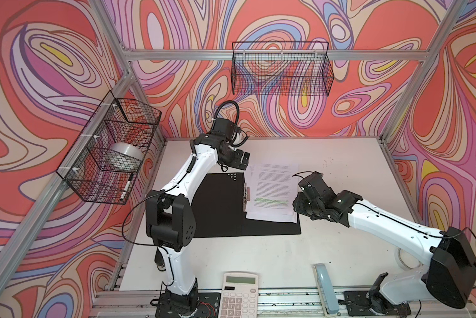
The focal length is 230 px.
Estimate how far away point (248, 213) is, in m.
0.953
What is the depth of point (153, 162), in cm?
119.1
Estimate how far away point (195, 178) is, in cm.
56.2
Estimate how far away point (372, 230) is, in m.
0.534
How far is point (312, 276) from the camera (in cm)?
81.0
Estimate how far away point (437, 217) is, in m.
0.909
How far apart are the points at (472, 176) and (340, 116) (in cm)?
58.7
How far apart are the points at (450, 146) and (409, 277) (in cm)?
53.8
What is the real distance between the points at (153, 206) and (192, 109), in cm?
74.3
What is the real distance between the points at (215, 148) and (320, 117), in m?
0.725
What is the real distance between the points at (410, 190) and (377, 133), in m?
0.356
